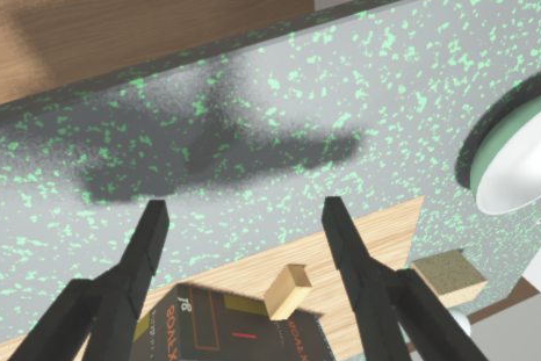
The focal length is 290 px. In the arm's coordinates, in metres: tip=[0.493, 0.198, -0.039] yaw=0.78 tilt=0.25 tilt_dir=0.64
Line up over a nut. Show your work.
Nut: at (539, 217)
Where the gripper would land: (233, 173)
Offset right in the image ≈ 0.366 m
Offset up in the image ≈ -0.142 m
Image right, in the arm's axes = (cos(yaw), sin(yaw)) = (cos(0.78), sin(0.78)) = (0.711, 0.703)
Image up, in the arm's axes = (-sin(yaw), cos(yaw)) = (-0.703, 0.711)
Move = offset right × image right + offset up × image up = 0.366 × (0.711, 0.703) + (-0.142) × (-0.703, 0.711) = (0.360, 0.156) m
New position = tip + move = (0.493, 0.198) + (0.360, 0.156) = (0.853, 0.354) m
Distance to move = √(0.360² + 0.156²) = 0.392 m
Lined up to begin with (within 0.02 m)? 0.392 ≥ 0.02, so no
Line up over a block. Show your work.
Block: at (287, 291)
Where the gripper would land: (233, 173)
Offset right in the image ≈ 0.037 m
Offset up in the image ≈ -0.121 m
Image right, in the arm's axes = (cos(yaw), sin(yaw)) = (cos(0.78), sin(0.78)) = (0.711, 0.703)
Image up, in the arm's axes = (-sin(yaw), cos(yaw)) = (-0.703, 0.711)
Move = offset right × image right + offset up × image up = 0.037 × (0.711, 0.703) + (-0.121) × (-0.703, 0.711) = (0.111, -0.060) m
New position = tip + move = (0.493, 0.198) + (0.111, -0.060) = (0.604, 0.138) m
Distance to move = √(0.111² + (-0.060)²) = 0.126 m
Lined up to begin with (within 0.02 m)? 0.126 ≥ 0.02, so no
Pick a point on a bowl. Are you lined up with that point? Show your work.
Bowl: at (529, 152)
Where the gripper would land: (233, 173)
Offset right in the image ≈ 0.267 m
Offset up in the image ≈ -0.029 m, ignoring height (the point only appears above the landing spot because of the viewpoint)
Image right, in the arm's axes = (cos(yaw), sin(yaw)) = (cos(0.78), sin(0.78)) = (0.711, 0.703)
Image up, in the arm's axes = (-sin(yaw), cos(yaw)) = (-0.703, 0.711)
Move = offset right × image right + offset up × image up = 0.267 × (0.711, 0.703) + (-0.029) × (-0.703, 0.711) = (0.210, 0.167) m
New position = tip + move = (0.493, 0.198) + (0.210, 0.167) = (0.703, 0.365) m
Distance to move = √(0.210² + 0.167²) = 0.268 m
Lined up (within 0.02 m)? 0.268 ≥ 0.02, so no
